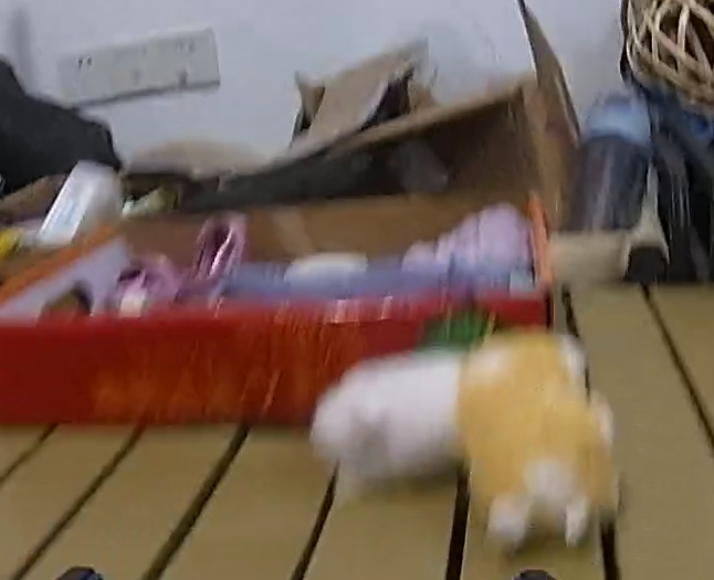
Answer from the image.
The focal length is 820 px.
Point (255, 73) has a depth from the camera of 115.8 cm.
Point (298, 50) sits 113.7 cm from the camera.
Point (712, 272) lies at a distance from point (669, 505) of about 31.1 cm.
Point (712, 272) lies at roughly 57.1 cm from the camera.
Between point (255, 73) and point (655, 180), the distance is 68.0 cm.
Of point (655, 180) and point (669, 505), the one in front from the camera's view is point (669, 505).
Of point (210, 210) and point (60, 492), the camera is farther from point (210, 210).
